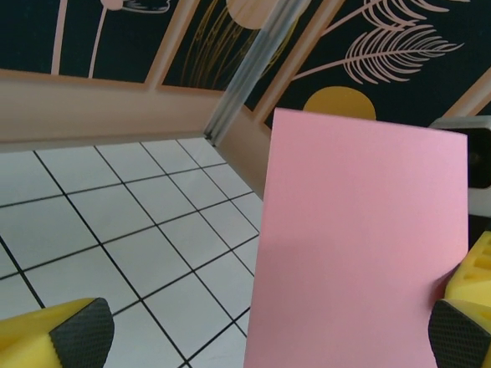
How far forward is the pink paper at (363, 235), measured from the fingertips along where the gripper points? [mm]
54 mm.
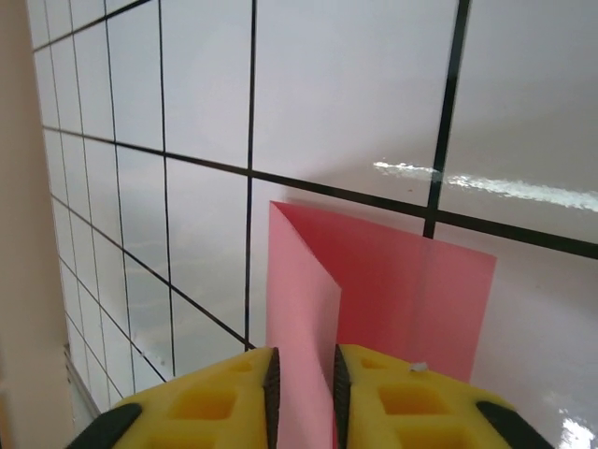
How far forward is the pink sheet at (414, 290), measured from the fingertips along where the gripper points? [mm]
37 mm.
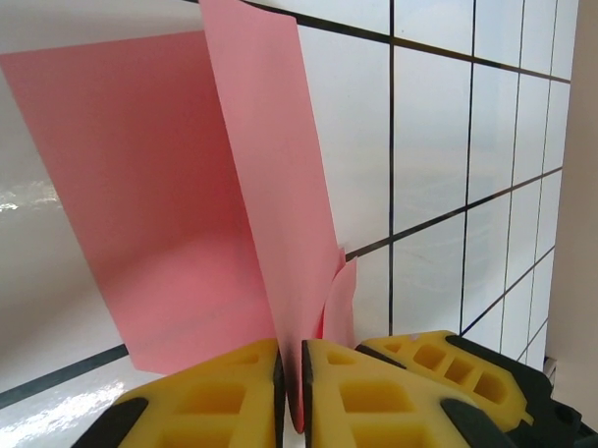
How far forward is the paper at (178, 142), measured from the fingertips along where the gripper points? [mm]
44 mm.
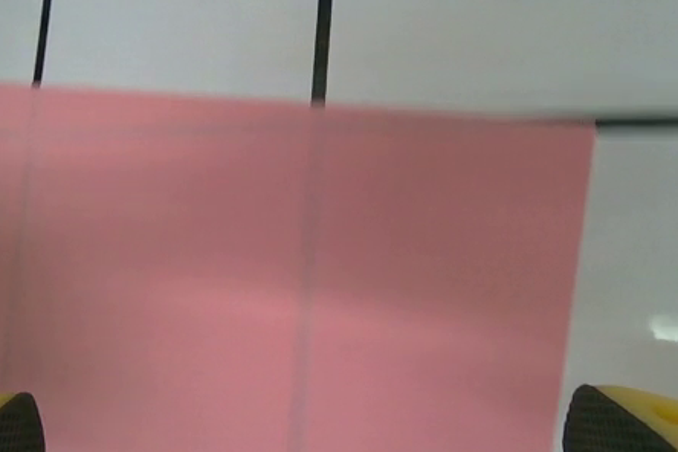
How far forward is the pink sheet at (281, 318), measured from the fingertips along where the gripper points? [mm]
56 mm.
